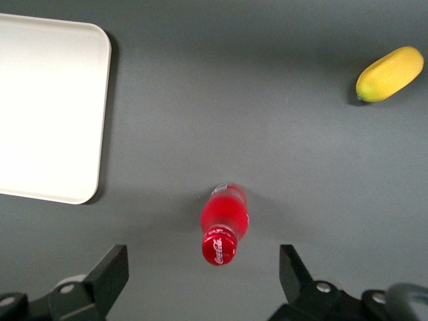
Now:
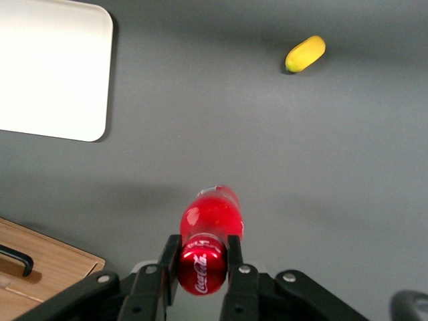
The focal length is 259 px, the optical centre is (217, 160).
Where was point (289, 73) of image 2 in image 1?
[360, 104]
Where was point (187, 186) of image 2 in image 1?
[211, 268]
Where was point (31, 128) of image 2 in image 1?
[3, 185]
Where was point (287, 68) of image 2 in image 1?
[360, 97]
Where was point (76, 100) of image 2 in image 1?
[62, 148]
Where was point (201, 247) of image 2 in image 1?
moved
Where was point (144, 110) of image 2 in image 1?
[150, 160]
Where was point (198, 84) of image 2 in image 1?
[226, 123]
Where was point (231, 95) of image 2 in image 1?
[274, 137]
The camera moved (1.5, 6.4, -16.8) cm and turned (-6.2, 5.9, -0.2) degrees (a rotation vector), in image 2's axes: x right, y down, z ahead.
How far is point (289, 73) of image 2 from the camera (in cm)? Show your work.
Match in image 1: (360, 104)
Lens distortion: small
With the camera's turn undone = (360, 104) rotated by (6.2, -5.9, 0.2) degrees = (331, 78)
Parallax in x = 331 - 289 = 42 px
Pixels from centre = 331 - 217 = 114 px
Depth = (focal length · move right - pixels from centre · move ahead) / parallax = (259 · 1.5 - 114 · (-16.8)) / 42 = (388.5 - (-1915.2)) / 42 = 2303.7 / 42 = 54.8 cm
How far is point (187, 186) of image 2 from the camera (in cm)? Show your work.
Match in image 1: (211, 268)
Lens distortion: small
With the camera's turn undone = (211, 268) rotated by (6.2, -5.9, 0.2) degrees = (185, 237)
Parallax in y = 237 - 186 = 51 px
Pixels from centre = 237 - 160 = 77 px
Depth = (focal length · move down - pixels from centre · move ahead) / parallax = (259 · 6.4 - 77 · (-16.8)) / 51 = (1657.6 - (-1293.6)) / 51 = 2951.2 / 51 = 57.9 cm
